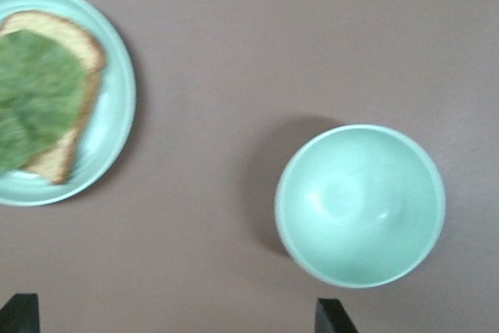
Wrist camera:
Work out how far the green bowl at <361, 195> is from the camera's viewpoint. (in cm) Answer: 42.6
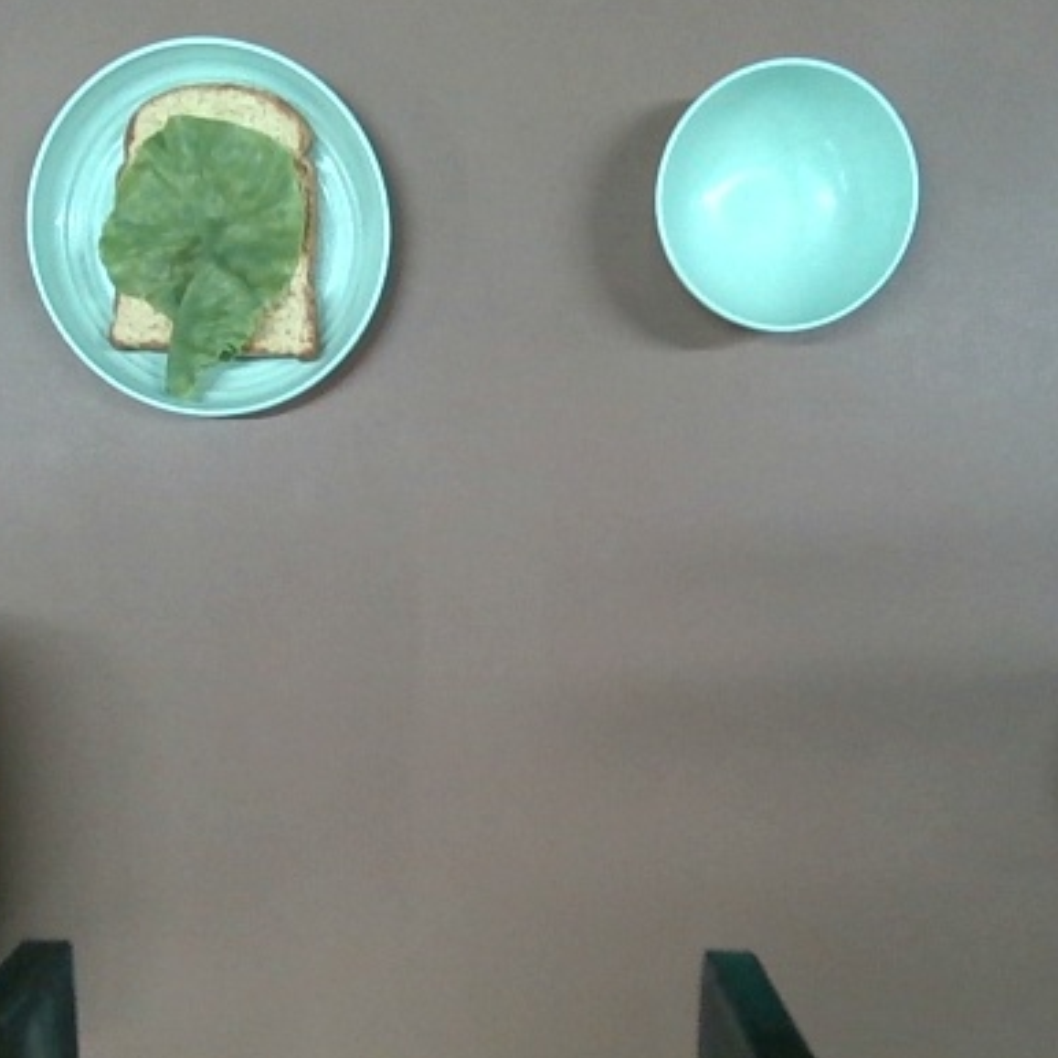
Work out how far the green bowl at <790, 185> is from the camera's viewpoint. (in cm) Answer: 58.0
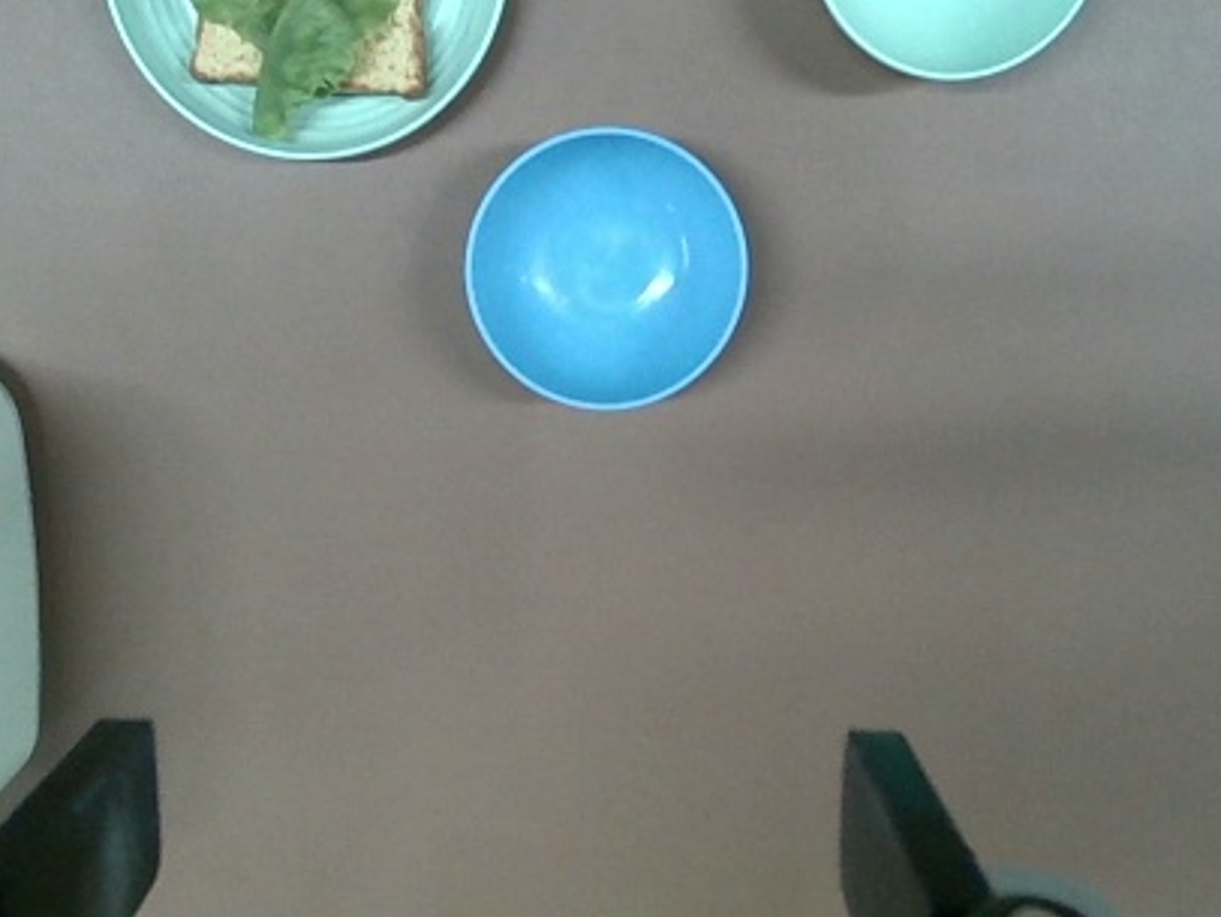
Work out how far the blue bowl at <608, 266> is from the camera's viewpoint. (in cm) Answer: 59.6
